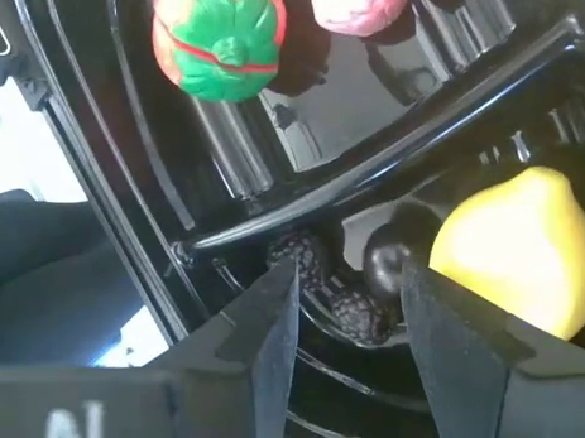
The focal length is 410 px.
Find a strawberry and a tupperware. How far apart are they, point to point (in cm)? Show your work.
Strawberry: at (220, 37), depth ≈ 12.3 cm
Tupperware: at (334, 200), depth ≈ 11.9 cm
Gap in the image plane ≈ 6.0 cm
Depth gap = 12.3 - 11.9 = 0.4 cm
Distance = √(gap in the image plane² + depth gap²) = √(6.0² + 0.4²) = 6.0 cm
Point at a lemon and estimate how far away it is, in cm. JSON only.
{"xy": [521, 251], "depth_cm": 9.9}
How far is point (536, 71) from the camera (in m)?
0.088
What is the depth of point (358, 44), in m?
0.141
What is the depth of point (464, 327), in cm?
6.8
